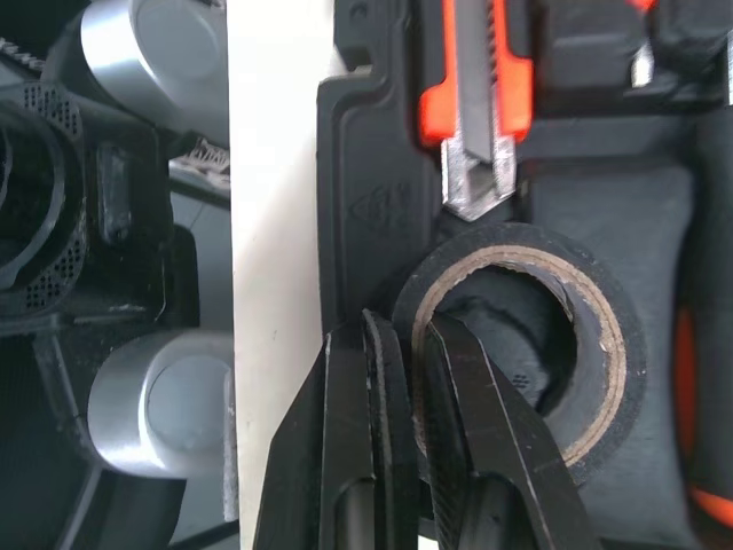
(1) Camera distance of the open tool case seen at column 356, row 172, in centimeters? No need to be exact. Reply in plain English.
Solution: From where the picture was taken, the open tool case seen at column 356, row 172 is about 12 cm away.
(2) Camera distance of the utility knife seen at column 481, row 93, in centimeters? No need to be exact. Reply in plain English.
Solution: From where the picture was taken, the utility knife seen at column 481, row 93 is about 12 cm away.
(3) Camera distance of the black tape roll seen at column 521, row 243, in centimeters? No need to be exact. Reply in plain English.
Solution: From where the picture was taken, the black tape roll seen at column 521, row 243 is about 9 cm away.
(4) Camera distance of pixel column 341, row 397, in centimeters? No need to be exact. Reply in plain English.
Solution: From where the picture was taken, pixel column 341, row 397 is about 7 cm away.
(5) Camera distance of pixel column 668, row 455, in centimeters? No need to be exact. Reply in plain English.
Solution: From where the picture was taken, pixel column 668, row 455 is about 10 cm away.
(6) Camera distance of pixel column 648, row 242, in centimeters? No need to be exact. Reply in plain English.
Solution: From where the picture was taken, pixel column 648, row 242 is about 10 cm away.
